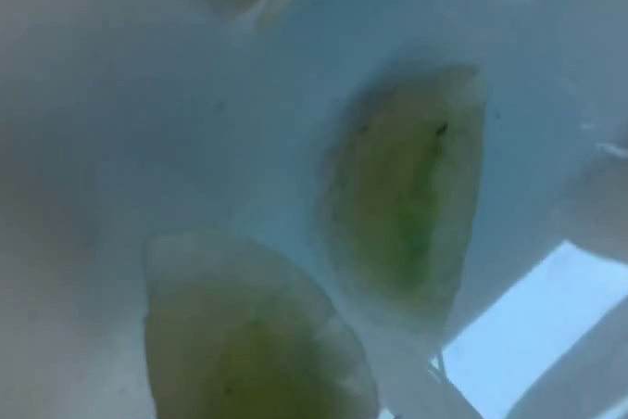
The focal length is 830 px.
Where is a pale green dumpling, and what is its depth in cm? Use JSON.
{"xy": [404, 187], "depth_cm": 15.2}
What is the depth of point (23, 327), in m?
0.142
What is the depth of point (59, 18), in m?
0.133
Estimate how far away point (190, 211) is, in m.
0.147
